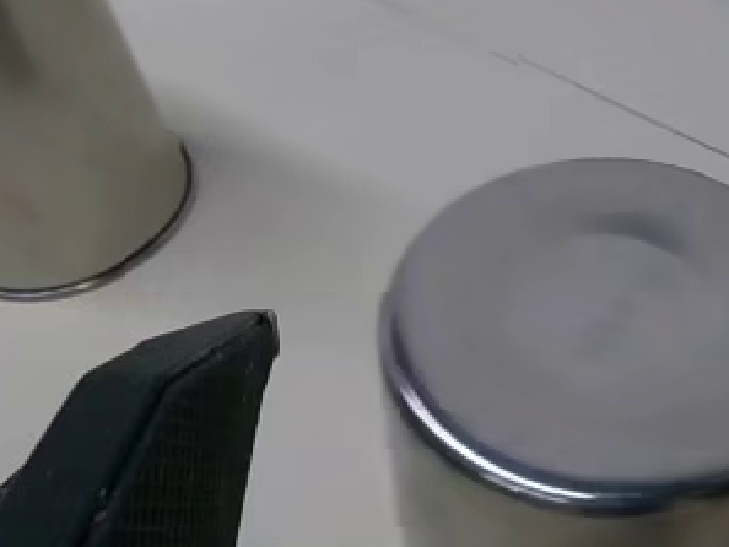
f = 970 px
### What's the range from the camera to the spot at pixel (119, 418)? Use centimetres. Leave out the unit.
7.6

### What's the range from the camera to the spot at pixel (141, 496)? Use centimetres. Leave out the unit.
7.2

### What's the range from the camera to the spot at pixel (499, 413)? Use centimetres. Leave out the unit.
8.9

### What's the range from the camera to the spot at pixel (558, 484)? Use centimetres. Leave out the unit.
8.5

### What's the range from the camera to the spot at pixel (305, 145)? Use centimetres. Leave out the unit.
23.6

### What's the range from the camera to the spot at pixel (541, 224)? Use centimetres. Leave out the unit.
10.2

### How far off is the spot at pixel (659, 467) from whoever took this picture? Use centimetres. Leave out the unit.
8.3

